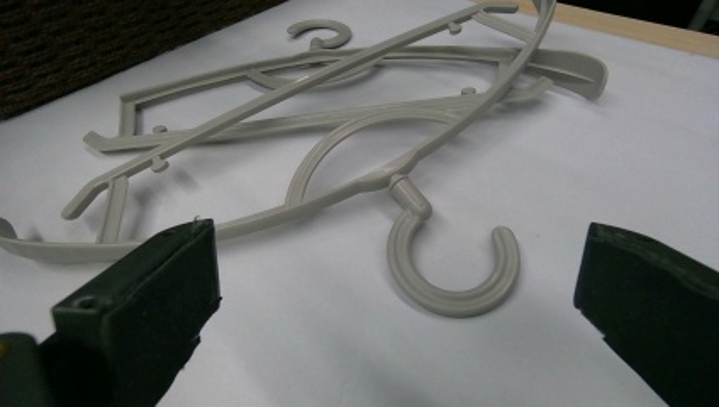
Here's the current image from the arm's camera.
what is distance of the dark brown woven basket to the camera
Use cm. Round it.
approx. 31 centimetres
